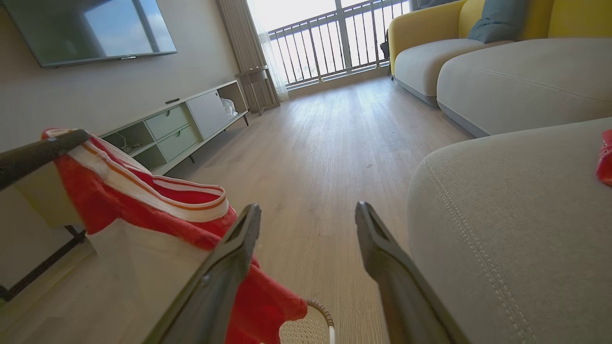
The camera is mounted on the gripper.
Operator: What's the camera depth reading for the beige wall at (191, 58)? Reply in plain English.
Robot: Relative to the camera, the beige wall at (191, 58) sits at a depth of 2.44 m.
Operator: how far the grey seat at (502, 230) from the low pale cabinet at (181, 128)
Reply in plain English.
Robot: The estimated distance from the low pale cabinet at (181, 128) to the grey seat at (502, 230) is 1.89 m.
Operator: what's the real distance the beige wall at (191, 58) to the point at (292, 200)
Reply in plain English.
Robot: In the real scene, the beige wall at (191, 58) and the point at (292, 200) are separated by 2.20 m, point to point.
